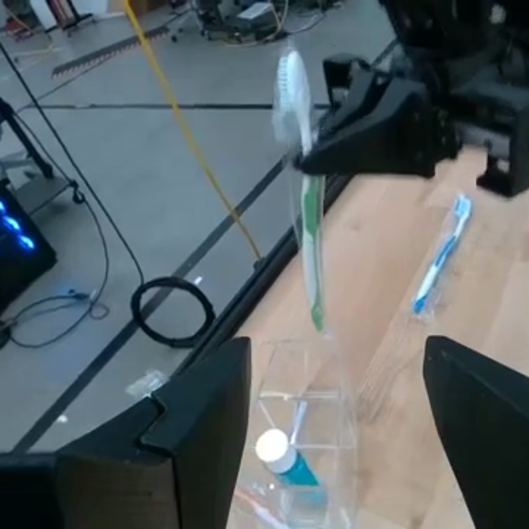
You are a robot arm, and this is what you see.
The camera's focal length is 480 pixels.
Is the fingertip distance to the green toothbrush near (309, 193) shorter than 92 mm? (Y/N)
N
